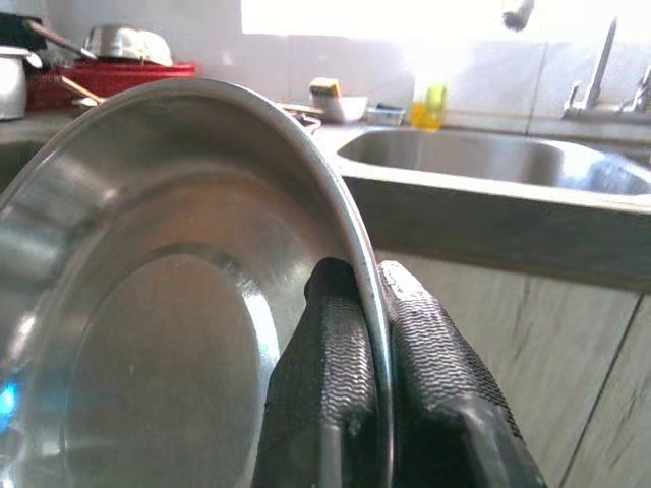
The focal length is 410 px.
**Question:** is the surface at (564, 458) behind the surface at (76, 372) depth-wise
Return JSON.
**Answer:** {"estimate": true}

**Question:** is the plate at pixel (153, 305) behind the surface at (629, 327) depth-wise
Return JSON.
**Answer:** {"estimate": false}

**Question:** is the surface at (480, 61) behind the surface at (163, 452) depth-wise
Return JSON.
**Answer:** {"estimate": true}

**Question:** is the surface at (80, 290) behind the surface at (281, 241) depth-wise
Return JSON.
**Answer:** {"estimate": true}

